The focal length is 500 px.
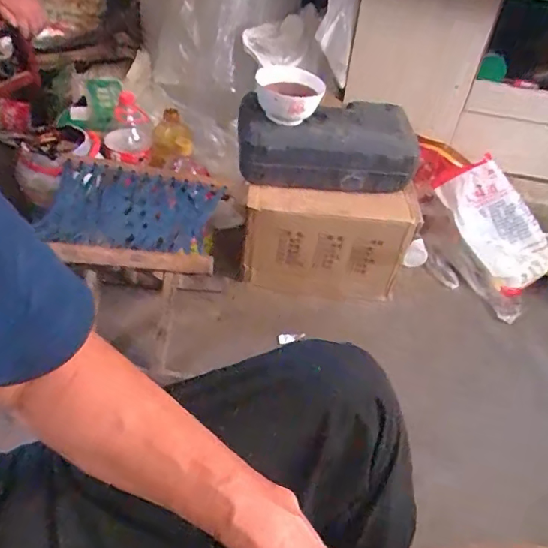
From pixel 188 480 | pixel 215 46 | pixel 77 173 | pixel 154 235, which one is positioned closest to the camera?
pixel 188 480

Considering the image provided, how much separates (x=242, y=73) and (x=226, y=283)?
48.0 centimetres

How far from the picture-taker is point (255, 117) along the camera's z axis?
0.991 m

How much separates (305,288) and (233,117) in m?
0.457

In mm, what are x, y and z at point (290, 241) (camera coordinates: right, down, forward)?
(32, -65, 993)

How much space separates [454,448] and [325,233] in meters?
0.494

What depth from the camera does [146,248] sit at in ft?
2.429

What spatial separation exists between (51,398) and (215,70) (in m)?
0.982

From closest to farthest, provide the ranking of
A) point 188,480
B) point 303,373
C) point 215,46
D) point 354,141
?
point 188,480 → point 303,373 → point 354,141 → point 215,46

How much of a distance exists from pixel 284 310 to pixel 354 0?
2.069 feet

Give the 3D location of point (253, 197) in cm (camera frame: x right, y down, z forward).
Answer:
(-3.9, -14.3, 94.2)

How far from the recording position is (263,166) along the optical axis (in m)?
1.058

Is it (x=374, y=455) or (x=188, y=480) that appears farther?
(x=374, y=455)

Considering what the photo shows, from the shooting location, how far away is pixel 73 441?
1.144 ft

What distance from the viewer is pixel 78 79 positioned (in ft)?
3.833

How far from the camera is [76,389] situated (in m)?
0.347

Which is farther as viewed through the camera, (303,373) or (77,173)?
(77,173)

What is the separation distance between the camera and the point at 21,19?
1025mm

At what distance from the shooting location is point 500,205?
1131mm

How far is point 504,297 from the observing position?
111.3 cm

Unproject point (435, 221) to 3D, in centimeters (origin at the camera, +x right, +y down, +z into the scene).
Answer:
(39.9, -12.9, 124.1)

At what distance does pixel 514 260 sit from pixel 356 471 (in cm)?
87.9
